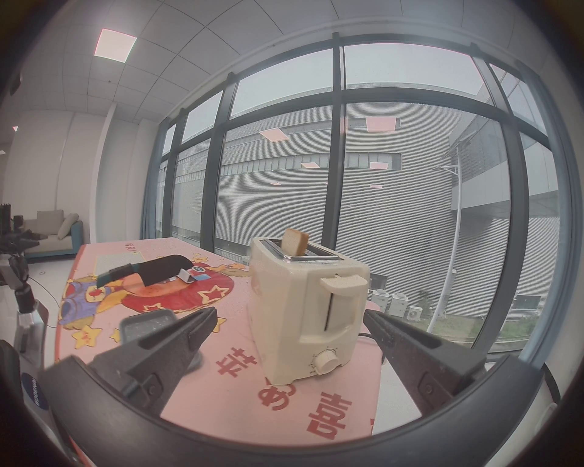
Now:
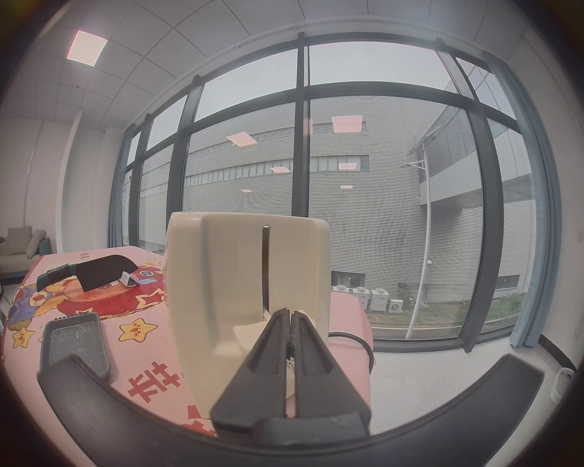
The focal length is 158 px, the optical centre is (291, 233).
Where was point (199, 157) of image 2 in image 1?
[230, 148]
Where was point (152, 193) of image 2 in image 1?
[186, 181]
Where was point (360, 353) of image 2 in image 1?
[376, 349]
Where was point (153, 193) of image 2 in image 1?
[186, 180]
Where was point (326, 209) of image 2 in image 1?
[355, 207]
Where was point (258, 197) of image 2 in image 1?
[291, 192]
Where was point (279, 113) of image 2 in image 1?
[312, 108]
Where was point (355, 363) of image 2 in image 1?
[374, 351]
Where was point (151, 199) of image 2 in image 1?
[185, 188]
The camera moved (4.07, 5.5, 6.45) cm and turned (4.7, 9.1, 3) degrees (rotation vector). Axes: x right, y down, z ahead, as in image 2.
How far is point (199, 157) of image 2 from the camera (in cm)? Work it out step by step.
Same point in image 1: (230, 148)
Lens distortion: too large to triangulate
Depth ≈ 145.2 cm
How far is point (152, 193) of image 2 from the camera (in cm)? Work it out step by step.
Same point in image 1: (186, 181)
Lens distortion: too large to triangulate
Depth ≈ 179.7 cm
